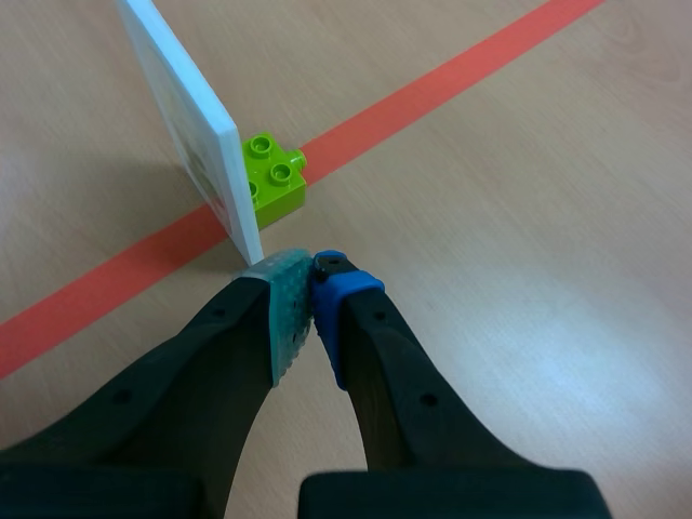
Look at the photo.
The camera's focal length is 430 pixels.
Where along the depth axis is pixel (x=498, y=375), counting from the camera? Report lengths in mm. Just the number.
184

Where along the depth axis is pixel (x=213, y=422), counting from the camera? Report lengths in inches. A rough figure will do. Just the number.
3

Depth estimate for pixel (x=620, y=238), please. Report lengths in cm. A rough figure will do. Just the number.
21

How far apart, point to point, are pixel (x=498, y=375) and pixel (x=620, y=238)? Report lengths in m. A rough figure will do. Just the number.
0.10

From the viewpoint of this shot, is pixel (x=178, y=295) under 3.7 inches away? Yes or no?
no

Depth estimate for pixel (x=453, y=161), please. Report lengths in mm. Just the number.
220

